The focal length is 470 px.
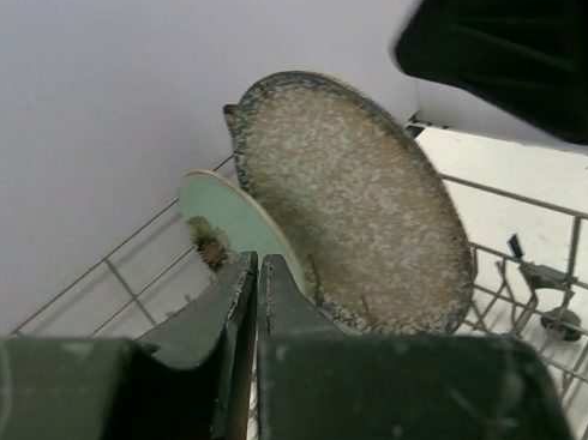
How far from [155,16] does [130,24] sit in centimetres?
2.9

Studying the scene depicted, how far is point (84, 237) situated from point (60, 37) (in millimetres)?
195

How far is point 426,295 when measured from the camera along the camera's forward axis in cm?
39.6

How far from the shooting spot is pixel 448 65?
0.15 meters

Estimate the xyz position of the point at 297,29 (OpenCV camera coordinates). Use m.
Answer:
(0.004, -0.244, 0.597)

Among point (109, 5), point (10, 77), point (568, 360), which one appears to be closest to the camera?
point (568, 360)

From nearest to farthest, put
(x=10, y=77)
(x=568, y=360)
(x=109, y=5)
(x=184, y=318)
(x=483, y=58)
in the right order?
(x=568, y=360), (x=184, y=318), (x=483, y=58), (x=10, y=77), (x=109, y=5)

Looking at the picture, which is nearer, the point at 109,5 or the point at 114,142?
the point at 109,5

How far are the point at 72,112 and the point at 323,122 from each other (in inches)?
9.45

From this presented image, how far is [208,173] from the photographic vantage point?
0.43 m

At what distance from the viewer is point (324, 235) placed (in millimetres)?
463

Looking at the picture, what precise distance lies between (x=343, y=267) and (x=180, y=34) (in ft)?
0.98

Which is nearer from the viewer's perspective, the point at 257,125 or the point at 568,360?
the point at 568,360

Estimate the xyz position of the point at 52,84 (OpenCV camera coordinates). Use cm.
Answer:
(-21.9, -12.3, 41.4)

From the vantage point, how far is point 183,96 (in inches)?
20.21

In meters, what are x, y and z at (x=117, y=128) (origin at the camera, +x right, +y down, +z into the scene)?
(-0.180, -0.093, 0.470)

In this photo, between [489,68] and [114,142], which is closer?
[489,68]

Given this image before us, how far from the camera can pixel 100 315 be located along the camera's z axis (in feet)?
1.69

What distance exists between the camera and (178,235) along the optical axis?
556 millimetres

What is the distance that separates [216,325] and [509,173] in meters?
0.65

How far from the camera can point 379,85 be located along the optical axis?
2.445 feet

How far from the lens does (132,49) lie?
0.46 metres

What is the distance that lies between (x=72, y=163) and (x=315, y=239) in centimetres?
24.9
